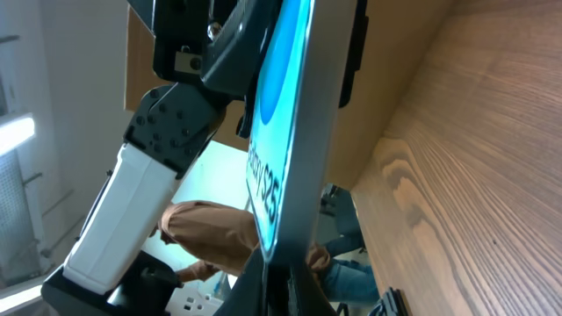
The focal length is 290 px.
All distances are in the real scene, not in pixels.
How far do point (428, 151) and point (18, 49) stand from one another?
8.248 ft

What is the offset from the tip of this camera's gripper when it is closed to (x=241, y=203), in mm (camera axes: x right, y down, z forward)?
(-376, 431, 2801)

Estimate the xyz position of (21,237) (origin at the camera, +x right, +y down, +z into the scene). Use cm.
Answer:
(-209.4, 65.4, 230.1)

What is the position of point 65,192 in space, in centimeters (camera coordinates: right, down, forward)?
(-202.0, 33.5, 267.7)

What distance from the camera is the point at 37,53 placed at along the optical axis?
2.02 metres

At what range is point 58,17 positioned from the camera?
6.555 feet

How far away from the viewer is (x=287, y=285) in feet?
0.25

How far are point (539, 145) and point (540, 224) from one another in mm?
95

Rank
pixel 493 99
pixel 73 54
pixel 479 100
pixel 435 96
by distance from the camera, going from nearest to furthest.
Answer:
pixel 493 99 < pixel 479 100 < pixel 435 96 < pixel 73 54

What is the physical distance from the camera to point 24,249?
2365mm

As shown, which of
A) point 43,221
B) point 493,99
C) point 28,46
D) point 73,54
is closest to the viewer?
point 493,99

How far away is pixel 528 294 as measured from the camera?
294 mm

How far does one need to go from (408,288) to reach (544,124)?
12.23 inches

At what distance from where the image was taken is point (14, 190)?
212.1cm

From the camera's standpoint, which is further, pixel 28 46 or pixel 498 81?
pixel 28 46

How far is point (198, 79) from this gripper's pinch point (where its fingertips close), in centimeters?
10.0

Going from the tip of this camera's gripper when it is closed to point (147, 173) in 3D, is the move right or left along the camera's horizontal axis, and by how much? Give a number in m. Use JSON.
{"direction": "left", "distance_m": 0.115}

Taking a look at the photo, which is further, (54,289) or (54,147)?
(54,147)

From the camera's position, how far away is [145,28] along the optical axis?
70.8 cm

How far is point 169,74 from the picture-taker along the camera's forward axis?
0.14 metres

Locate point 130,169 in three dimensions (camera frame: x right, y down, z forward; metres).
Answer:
(-0.130, 0.011, 0.249)

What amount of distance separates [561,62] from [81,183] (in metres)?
3.20

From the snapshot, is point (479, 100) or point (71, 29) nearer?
point (479, 100)

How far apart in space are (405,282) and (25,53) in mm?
2594

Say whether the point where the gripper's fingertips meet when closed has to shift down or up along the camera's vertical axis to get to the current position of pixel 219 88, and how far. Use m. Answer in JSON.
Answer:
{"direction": "up", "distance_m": 0.065}

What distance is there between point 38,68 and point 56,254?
181.3 centimetres

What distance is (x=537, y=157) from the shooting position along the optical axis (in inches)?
12.95
